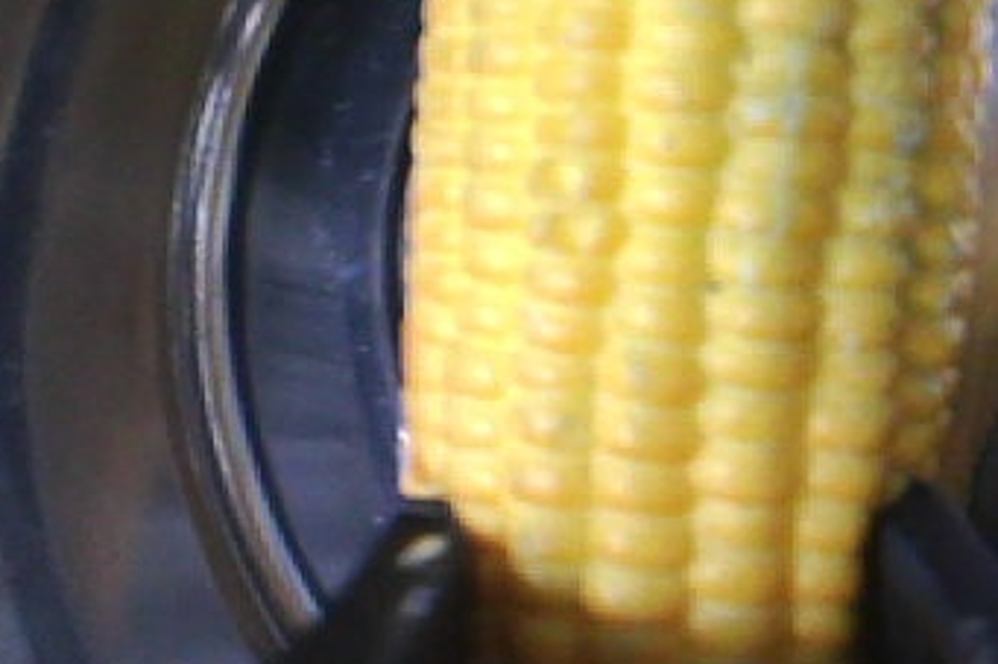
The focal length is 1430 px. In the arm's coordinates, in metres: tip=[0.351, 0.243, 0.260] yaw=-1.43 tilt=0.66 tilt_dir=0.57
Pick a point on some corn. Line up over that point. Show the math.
Corn: at (709, 62)
Spot straight below the gripper: (655, 595)
Error right in the image ≈ 0.013 m
Error up in the image ≈ 0.037 m
Image right, in the arm's axes = (cos(yaw), sin(yaw)) = (cos(-1.43), sin(-1.43)) = (0.140, -0.990)
Image up, in the arm's axes = (-sin(yaw), cos(yaw)) = (0.990, 0.140)
Move = error right × image right + error up × image up = 0.013 × (0.140, -0.990) + 0.037 × (0.990, 0.140) = (0.038, -0.008) m
New position = tip + move = (0.351, 0.243) + (0.038, -0.008) = (0.389, 0.235) m
Distance to move = √(0.038² + (-0.008)²) = 0.039 m
Already lined up (within 0.02 m)? 0.039 ≥ 0.02, so no
